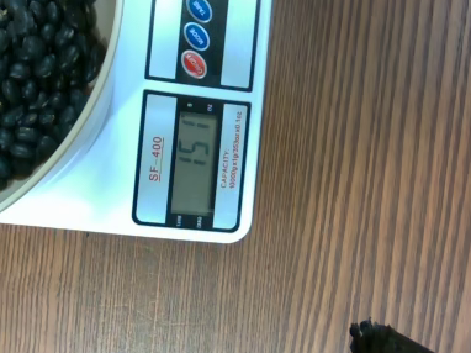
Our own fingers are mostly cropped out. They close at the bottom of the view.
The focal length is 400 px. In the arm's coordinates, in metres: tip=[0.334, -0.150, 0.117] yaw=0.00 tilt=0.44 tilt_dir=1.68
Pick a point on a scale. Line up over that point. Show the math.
Scale: at (159, 182)
Going straight down, the gripper lands at: (189, 258)
Offset right in the picture ~ -0.015 m
Offset up in the picture ~ 0.041 m
Picture right, in the arm's axes = (cos(yaw), sin(yaw)) = (cos(0.00), sin(0.00)) = (1.000, 0.000)
Picture up, in the arm's axes = (-sin(yaw), cos(yaw)) = (0.000, 1.000)
Move = offset right * picture right + offset up * picture up = -0.015 * (1.000, 0.000) + 0.041 * (0.000, 1.000) = (-0.015, 0.041) m
Goal = tip + move = (0.334, -0.150) + (-0.015, 0.041) = (0.319, -0.109) m
Length of the move = sqrt((-0.015)**2 + 0.041**2) = 0.044 m
Lined up before moving (within 0.02 m)? 0.044 >= 0.02, so no
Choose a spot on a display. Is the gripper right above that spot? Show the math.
Display: at (197, 125)
Going straight down, the gripper lands at: (189, 258)
Offset right in the picture ~ 0.004 m
Offset up in the picture ~ 0.070 m
Picture right, in the arm's axes = (cos(yaw), sin(yaw)) = (cos(0.00), sin(0.00)) = (1.000, 0.000)
Picture up, in the arm's axes = (-sin(yaw), cos(yaw)) = (0.000, 1.000)
Move = offset right * picture right + offset up * picture up = 0.004 * (1.000, 0.000) + 0.070 * (0.000, 1.000) = (0.004, 0.070) m
Goal = tip + move = (0.334, -0.150) + (0.004, 0.070) = (0.338, -0.080) m
Length of the move = sqrt(0.004**2 + 0.070**2) = 0.070 m
Lined up (within 0.02 m)? 0.070 >= 0.02, so no
